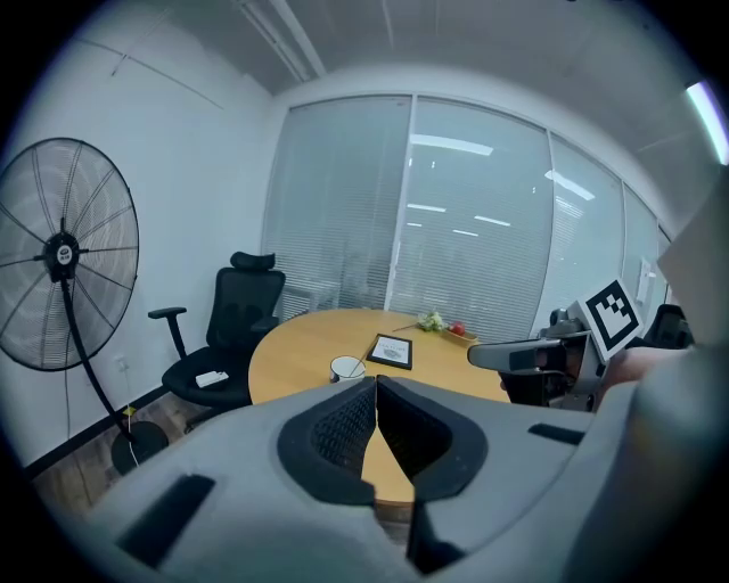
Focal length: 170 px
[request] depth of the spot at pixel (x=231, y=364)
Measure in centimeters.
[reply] 72.4
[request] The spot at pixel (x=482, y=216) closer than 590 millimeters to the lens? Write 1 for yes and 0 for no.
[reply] 0
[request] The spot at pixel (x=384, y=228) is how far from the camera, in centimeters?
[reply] 105.6
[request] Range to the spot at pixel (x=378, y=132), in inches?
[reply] 37.0
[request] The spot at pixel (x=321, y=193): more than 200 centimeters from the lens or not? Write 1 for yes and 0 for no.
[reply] 0
